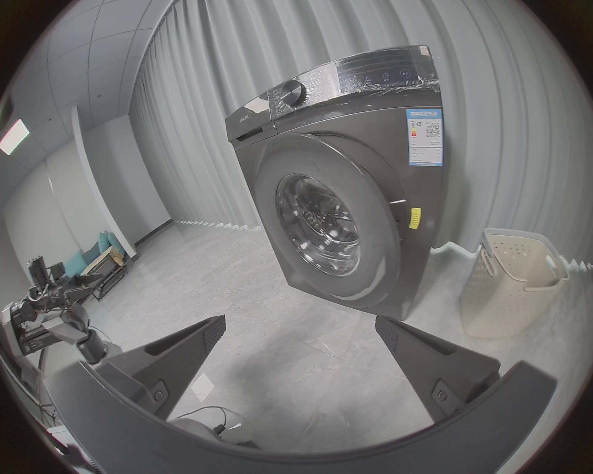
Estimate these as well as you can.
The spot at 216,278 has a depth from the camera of 1.10 metres.
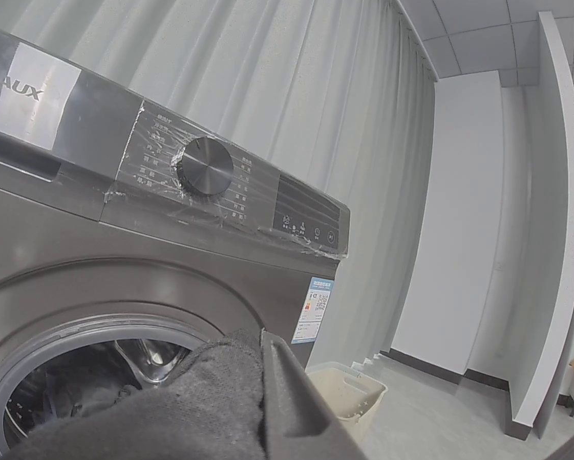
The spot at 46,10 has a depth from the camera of 0.36 metres.
